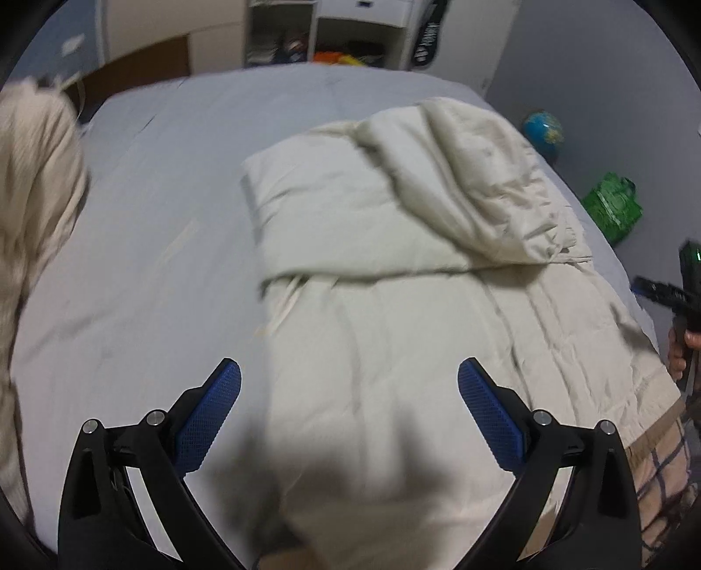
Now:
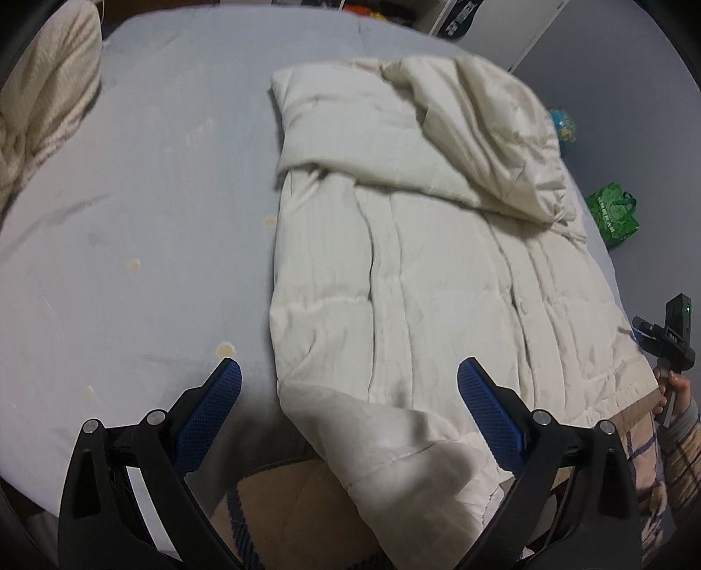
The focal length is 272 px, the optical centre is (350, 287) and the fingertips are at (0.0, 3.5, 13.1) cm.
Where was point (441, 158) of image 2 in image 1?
[421, 229]
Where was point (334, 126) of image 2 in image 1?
[304, 226]
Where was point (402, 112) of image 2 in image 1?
[374, 186]
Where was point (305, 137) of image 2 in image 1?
[278, 245]
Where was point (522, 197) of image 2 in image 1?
[511, 254]
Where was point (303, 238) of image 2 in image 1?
[288, 361]
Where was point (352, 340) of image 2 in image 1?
[343, 453]
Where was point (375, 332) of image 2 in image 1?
[365, 441]
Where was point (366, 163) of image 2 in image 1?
[341, 261]
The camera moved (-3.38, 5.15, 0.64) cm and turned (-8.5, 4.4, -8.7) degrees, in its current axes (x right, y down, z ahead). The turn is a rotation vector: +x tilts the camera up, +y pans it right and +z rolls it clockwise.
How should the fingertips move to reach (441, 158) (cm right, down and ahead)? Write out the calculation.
Match in image 1: (421, 229)
Lens distortion: too large to triangulate
Depth by eye ≈ 25.2 cm
Right of the camera ≈ 9.7 cm
Down from the camera ≈ -13.6 cm
From the fingertips = (right, down, depth) − fingertips = (9.7, -13.6, 25.2) − (0.0, 3.5, 13.1) = (9.7, -17.1, 12.1) cm
Between the fingers? no
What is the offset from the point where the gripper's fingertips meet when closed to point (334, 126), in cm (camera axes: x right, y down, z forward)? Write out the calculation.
Match in image 1: (304, 226)
Lens distortion: too large to triangulate
Depth by eye ≈ 21.7 cm
Right of the camera ≈ -1.5 cm
Down from the camera ≈ -14.7 cm
From the fingertips = (right, down, depth) − fingertips = (-1.5, -14.7, 21.7) − (0.0, 3.5, 13.1) = (-1.5, -18.2, 8.6) cm
Between the fingers? no
